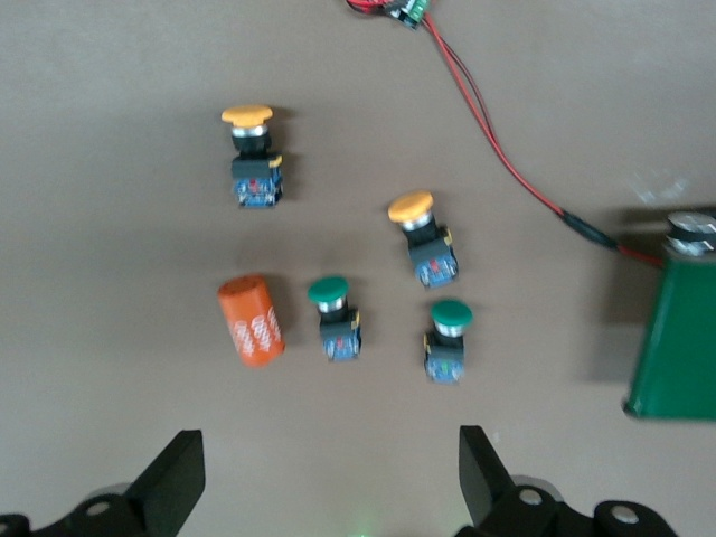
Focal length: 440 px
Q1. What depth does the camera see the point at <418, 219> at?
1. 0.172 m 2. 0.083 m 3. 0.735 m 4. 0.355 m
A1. 4

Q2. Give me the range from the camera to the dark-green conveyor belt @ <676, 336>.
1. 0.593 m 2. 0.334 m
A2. 2

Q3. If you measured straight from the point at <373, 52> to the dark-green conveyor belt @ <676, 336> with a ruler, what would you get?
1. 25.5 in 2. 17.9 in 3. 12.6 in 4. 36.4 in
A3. 3

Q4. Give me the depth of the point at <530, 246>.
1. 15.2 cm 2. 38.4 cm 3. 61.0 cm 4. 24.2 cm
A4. 2

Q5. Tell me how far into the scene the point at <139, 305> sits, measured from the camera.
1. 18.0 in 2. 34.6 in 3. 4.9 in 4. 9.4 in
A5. 1

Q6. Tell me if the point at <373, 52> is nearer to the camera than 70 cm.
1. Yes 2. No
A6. 1

